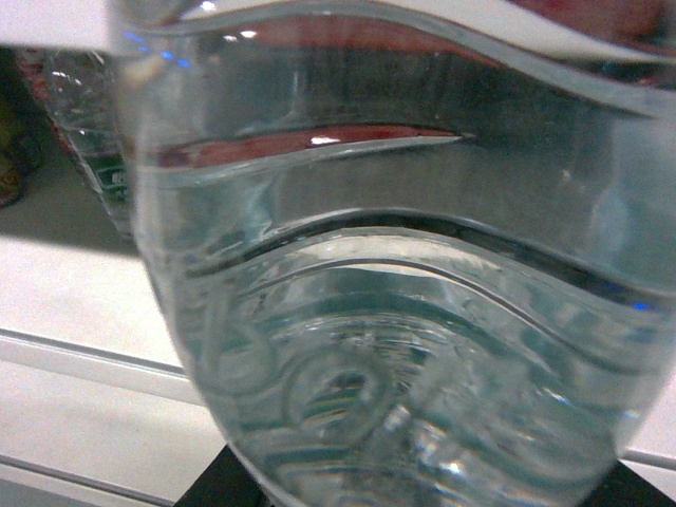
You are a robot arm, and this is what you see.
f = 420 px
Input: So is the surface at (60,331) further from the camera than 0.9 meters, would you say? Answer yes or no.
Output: no
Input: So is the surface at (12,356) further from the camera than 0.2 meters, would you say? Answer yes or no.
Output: yes
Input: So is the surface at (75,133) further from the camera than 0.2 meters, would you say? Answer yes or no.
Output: yes
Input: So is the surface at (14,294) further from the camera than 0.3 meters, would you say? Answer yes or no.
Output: yes
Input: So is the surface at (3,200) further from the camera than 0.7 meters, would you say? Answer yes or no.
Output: no
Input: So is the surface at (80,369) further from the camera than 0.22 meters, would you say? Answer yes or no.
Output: yes
